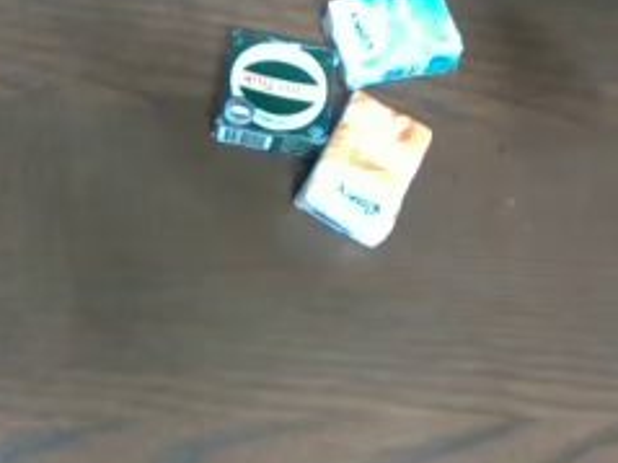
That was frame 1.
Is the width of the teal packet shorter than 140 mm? yes
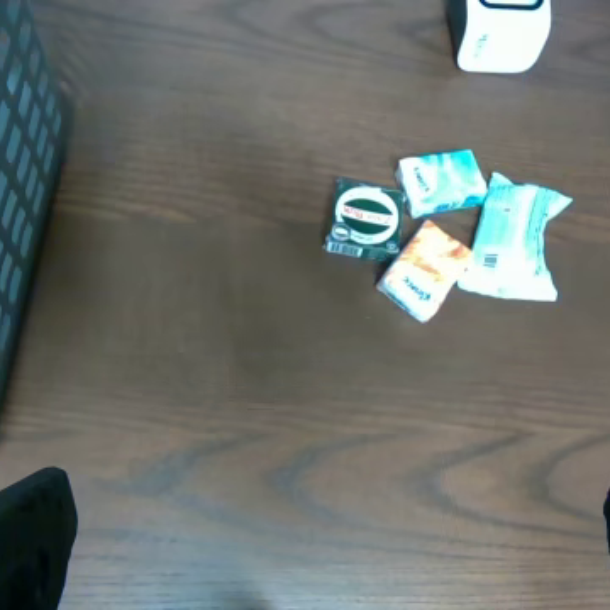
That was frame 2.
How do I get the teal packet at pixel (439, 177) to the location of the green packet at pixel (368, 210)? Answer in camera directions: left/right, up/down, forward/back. left: 65 mm, down: 33 mm, back: 14 mm
